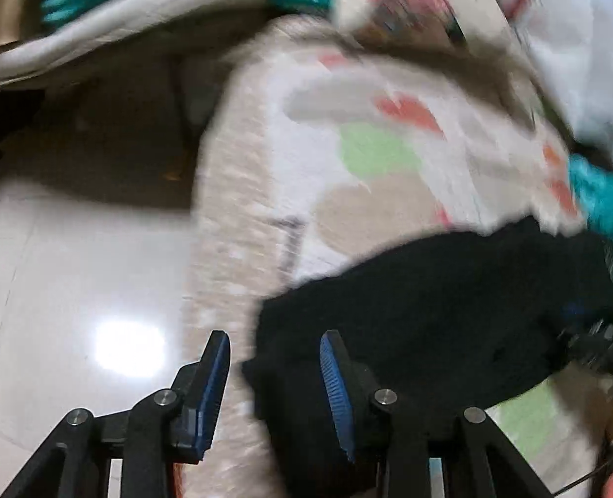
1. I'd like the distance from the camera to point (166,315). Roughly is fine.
Approximately 52 centimetres.
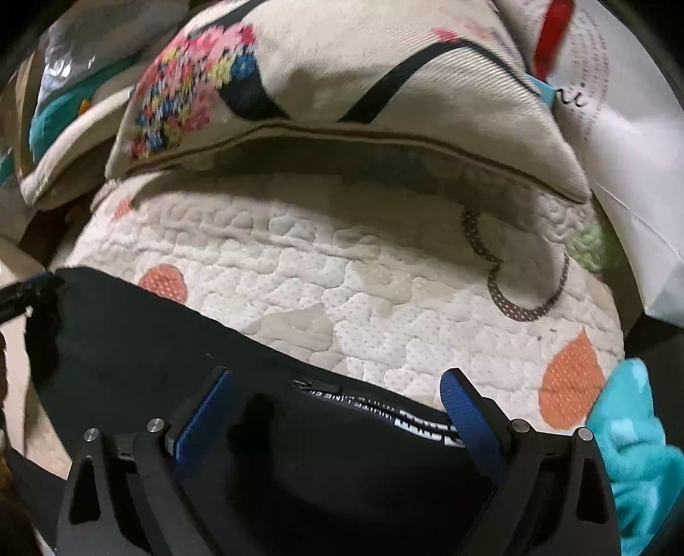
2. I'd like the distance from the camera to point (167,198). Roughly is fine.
Approximately 19 centimetres.
